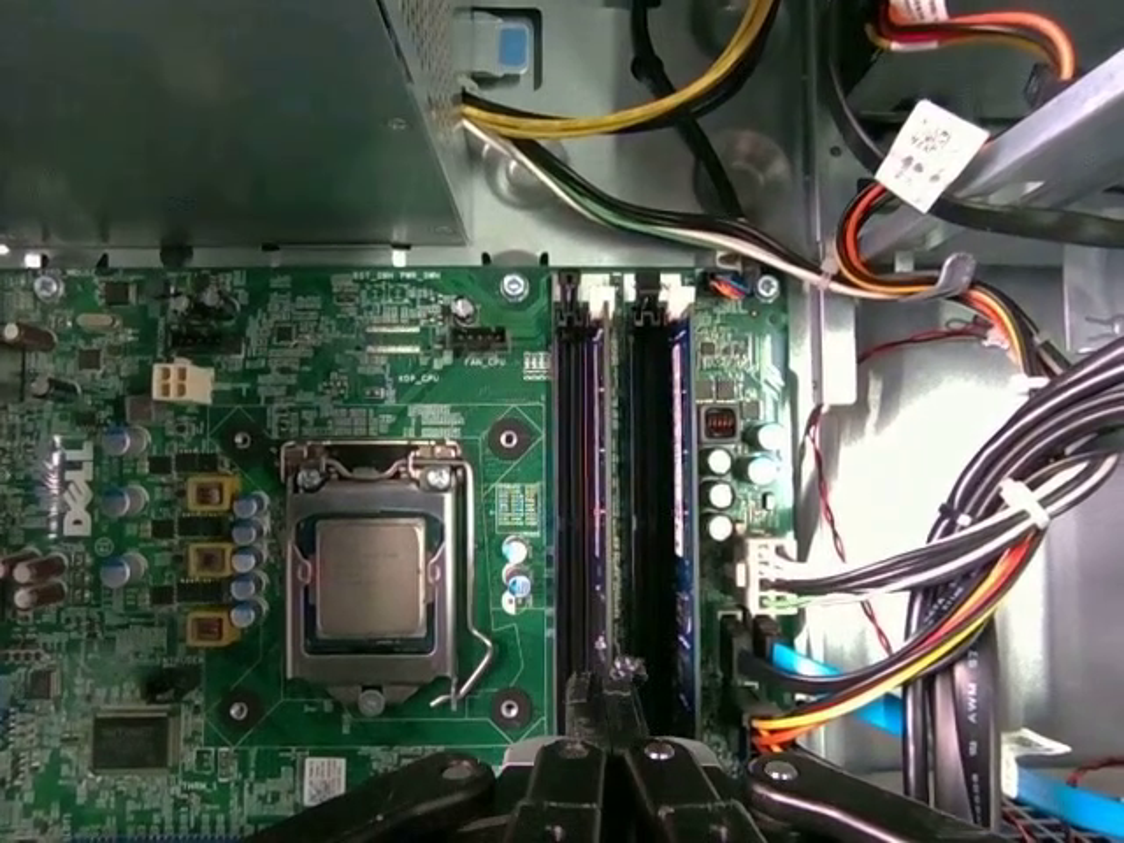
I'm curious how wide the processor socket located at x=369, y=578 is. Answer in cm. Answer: Roughly 3.0 centimetres.
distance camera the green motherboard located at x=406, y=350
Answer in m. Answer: Roughly 0.198 metres.
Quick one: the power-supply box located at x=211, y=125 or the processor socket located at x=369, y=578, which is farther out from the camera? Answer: The processor socket.
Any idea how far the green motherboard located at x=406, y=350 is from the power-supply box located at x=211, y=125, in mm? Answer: Roughly 78 millimetres.
